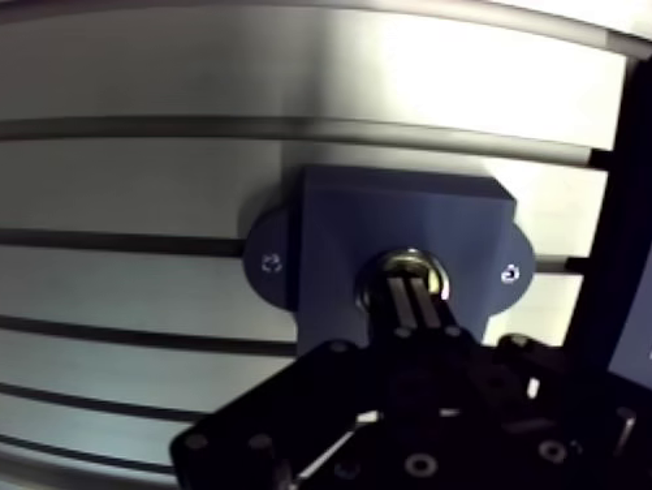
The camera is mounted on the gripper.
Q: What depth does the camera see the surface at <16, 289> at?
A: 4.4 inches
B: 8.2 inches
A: B
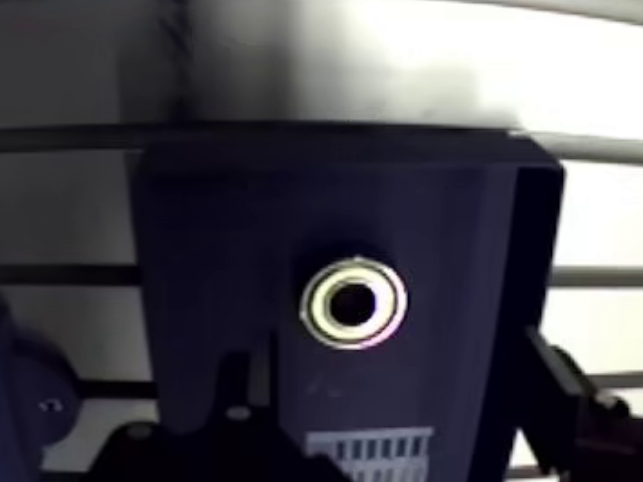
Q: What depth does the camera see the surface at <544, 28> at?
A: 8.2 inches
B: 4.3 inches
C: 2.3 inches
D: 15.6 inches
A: A
